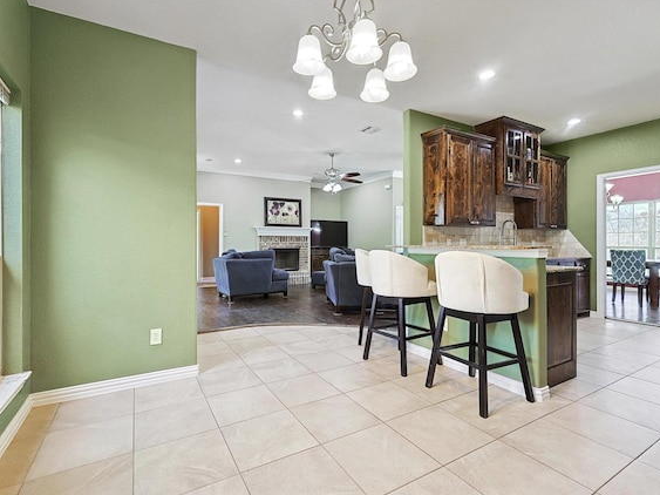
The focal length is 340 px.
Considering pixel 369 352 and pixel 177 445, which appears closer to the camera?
pixel 177 445

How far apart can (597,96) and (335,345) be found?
3.83 m

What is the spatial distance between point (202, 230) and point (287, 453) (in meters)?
7.43

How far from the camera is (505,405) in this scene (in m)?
2.29

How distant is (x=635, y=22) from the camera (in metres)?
2.51

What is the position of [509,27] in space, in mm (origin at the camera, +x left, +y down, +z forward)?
(-1296, -1594, 2536)

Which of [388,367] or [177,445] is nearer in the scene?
[177,445]

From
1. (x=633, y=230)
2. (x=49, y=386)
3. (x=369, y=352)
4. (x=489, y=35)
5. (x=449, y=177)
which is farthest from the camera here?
(x=633, y=230)

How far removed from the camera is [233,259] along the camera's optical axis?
5766 mm

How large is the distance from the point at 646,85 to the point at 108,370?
5.44 meters

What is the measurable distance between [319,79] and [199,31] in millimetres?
1093

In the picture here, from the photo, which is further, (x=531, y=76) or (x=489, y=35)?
(x=531, y=76)

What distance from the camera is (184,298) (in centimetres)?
264

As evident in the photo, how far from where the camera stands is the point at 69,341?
88.7 inches

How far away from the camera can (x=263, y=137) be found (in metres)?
5.50

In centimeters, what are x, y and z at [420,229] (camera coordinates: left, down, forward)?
(-110, -22, 424)

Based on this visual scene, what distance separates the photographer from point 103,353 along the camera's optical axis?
235cm

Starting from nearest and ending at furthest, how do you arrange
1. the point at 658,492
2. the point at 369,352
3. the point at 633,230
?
1. the point at 658,492
2. the point at 369,352
3. the point at 633,230

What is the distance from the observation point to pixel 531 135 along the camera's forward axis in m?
4.71

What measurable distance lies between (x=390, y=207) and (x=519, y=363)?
22.1 ft

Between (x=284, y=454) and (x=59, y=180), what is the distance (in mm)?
2214

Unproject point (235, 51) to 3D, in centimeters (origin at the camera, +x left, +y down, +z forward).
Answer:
(78, -161, 279)

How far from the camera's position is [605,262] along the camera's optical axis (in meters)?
4.98
